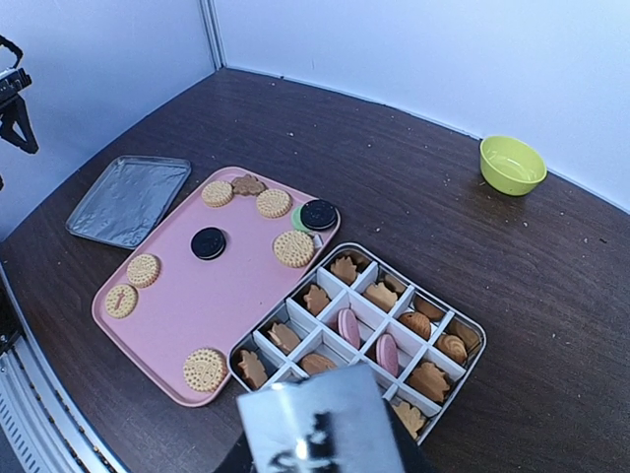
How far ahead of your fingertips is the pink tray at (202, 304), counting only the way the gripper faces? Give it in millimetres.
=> about 243 millimetres
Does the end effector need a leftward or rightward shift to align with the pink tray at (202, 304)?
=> left
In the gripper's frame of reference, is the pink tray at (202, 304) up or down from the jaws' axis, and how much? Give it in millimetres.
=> 137 millimetres down
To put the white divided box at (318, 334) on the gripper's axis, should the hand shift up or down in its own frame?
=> down
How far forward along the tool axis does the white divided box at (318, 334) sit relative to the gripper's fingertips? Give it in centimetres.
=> about 17.5 centimetres
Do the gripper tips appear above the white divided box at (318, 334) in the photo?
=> no
